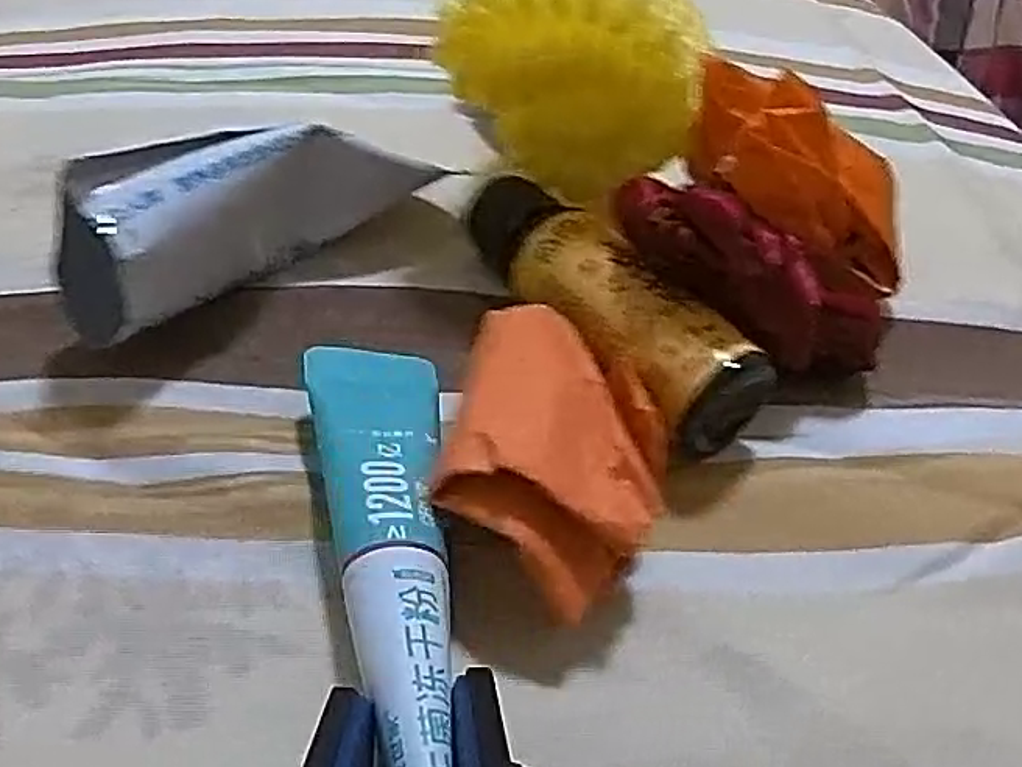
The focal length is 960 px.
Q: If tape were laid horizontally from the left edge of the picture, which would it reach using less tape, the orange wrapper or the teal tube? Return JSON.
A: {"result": "the teal tube"}
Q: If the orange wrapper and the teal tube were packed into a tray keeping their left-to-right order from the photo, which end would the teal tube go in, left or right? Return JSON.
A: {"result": "left"}
